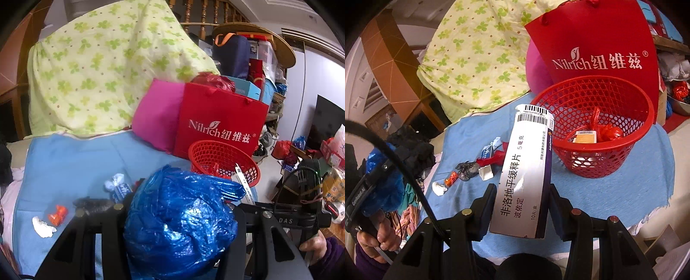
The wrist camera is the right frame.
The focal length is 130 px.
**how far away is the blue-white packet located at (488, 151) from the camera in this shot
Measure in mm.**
396 millimeters

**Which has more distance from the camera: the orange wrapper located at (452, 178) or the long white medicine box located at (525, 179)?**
The orange wrapper

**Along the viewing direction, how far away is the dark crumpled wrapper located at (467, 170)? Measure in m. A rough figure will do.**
0.41 meters

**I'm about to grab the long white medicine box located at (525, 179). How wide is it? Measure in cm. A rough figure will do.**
4 centimeters

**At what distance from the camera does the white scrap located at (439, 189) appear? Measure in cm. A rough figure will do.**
45 centimeters

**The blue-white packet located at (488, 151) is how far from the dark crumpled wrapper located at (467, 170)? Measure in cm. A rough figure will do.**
10 centimeters

